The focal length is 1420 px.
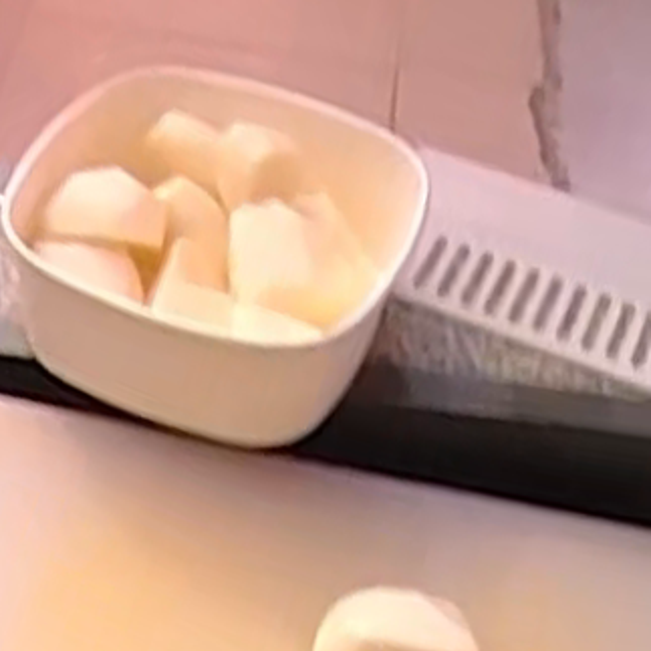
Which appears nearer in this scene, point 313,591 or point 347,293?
point 313,591

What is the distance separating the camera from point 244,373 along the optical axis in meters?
0.521

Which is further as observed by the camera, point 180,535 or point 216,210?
point 216,210

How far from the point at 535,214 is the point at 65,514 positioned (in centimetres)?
26.5

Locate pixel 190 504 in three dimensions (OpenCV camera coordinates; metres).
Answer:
(-0.054, 0.071, 0.558)

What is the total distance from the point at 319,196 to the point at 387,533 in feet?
0.494

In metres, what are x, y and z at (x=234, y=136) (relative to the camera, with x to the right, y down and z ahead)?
(-0.039, -0.081, 0.614)

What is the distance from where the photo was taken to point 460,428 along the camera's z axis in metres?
0.599

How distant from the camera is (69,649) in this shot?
0.526 metres

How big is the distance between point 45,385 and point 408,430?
15.5cm

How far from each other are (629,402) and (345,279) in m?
0.134

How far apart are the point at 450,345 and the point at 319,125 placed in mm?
114

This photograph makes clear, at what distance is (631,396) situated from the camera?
61.7 centimetres

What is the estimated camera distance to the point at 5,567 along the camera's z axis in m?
0.540

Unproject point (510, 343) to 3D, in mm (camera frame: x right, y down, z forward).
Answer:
(81, 8, 631)

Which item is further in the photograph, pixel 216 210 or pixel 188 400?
pixel 216 210

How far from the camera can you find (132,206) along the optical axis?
1.934 ft

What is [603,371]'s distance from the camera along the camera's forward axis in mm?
622

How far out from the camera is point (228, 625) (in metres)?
0.524

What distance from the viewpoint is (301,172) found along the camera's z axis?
611 millimetres
